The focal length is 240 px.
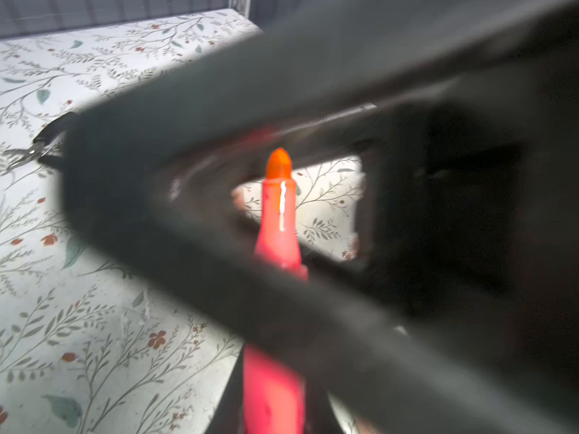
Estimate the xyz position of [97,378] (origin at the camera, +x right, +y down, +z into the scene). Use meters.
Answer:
(-0.147, 0.115, 0.175)

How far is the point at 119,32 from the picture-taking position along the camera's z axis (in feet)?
1.378

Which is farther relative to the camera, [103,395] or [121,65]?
[121,65]

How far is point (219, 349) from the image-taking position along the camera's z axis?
0.211 m

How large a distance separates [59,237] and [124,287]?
8.1 cm

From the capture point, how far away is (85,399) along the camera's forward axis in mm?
168

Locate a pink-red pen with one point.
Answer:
[279,210]

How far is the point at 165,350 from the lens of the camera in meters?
0.198

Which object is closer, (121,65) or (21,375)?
(21,375)

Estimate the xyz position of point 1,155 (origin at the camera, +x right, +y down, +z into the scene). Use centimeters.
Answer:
(-31.1, -6.2, 24.0)

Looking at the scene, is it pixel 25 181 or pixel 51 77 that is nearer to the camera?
pixel 25 181

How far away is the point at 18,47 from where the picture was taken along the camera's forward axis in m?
0.329

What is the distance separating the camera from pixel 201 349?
207 millimetres

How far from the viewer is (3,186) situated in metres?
0.225

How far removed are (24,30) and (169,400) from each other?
57.2 cm

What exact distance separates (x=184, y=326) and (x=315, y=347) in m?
0.226

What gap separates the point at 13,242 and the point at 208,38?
48.3cm

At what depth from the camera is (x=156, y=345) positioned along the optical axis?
7.79 inches
